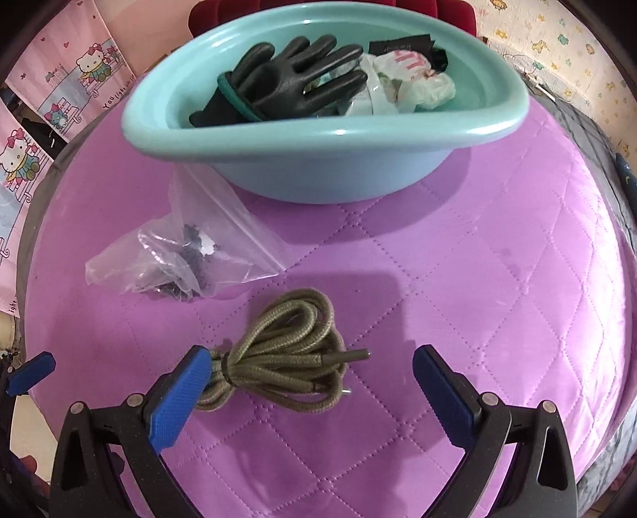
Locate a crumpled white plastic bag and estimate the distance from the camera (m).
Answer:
(414, 82), 0.123 m

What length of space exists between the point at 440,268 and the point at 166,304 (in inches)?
7.32

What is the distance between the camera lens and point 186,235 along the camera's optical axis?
4.40 inches

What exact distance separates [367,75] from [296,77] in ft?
0.177

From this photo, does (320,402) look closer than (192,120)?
Yes

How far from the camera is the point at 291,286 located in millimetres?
147

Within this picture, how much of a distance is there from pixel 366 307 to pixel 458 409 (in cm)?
8.0

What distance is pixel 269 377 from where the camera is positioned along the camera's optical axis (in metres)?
0.109

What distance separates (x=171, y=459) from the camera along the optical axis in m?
0.118

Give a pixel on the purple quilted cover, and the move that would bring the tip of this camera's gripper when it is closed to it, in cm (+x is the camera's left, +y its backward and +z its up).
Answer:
[498,279], offset (-12.0, 0.1, 3.4)

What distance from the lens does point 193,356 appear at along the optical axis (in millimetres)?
95

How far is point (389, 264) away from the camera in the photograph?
143 mm

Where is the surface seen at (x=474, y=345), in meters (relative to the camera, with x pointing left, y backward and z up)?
(-0.096, -0.119, -0.041)

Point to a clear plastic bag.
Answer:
(187, 255)

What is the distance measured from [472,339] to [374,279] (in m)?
0.072

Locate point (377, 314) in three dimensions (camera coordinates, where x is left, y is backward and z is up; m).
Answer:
(-0.036, -0.135, -0.022)

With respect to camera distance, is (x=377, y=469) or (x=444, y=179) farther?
(x=444, y=179)

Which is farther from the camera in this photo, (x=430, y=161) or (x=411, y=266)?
(x=411, y=266)

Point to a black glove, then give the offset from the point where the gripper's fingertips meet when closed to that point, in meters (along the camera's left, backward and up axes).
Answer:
(287, 84), offset (0.018, 0.012, 0.156)

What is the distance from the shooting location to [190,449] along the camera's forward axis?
121 millimetres

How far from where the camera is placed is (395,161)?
9.4 cm

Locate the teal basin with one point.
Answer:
(319, 159)
